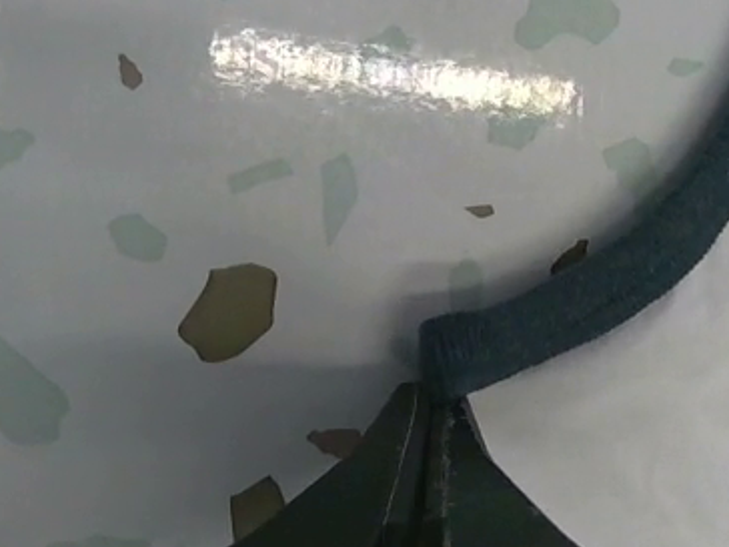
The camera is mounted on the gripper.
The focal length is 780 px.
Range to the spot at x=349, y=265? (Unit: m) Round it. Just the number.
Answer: 0.14
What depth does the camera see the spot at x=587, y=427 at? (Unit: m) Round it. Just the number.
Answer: 0.17
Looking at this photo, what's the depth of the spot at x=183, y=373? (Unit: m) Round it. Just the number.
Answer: 0.14
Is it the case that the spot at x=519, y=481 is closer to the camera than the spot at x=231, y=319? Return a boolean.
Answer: False
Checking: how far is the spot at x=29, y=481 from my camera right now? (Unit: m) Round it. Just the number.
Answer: 0.14
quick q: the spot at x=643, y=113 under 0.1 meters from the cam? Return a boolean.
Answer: False
